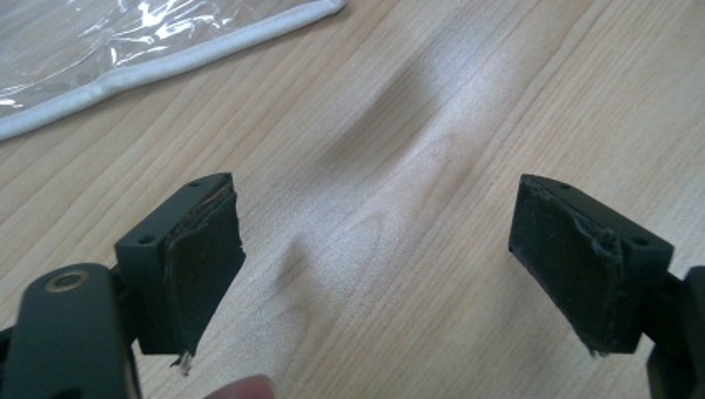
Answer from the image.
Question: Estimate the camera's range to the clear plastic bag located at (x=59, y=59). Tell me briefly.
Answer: Roughly 166 mm from the viewpoint.

